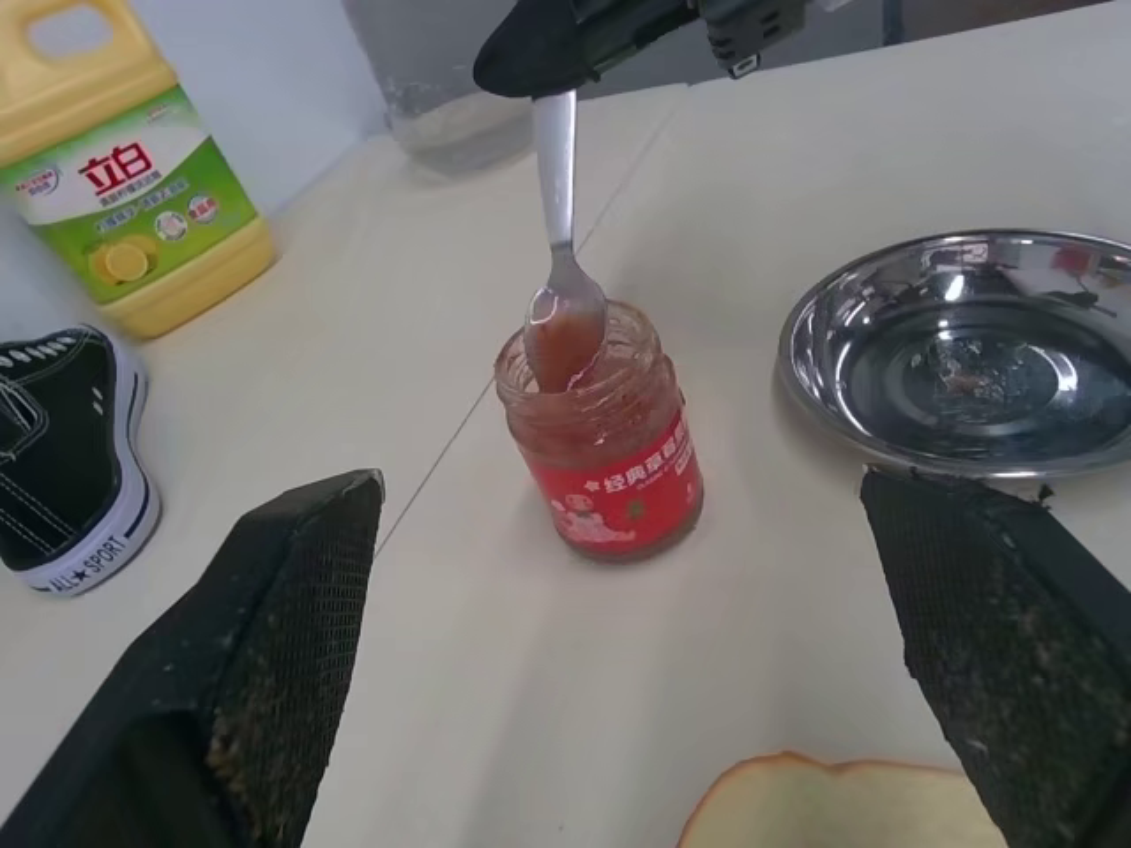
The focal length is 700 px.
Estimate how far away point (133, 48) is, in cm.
49.5
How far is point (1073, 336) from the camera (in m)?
0.257
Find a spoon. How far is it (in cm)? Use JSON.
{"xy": [562, 334], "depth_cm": 20.7}
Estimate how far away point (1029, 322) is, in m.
0.268
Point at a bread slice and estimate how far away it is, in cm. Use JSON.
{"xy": [774, 802], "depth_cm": 17.9}
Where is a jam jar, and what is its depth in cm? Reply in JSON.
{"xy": [607, 449], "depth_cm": 21.4}
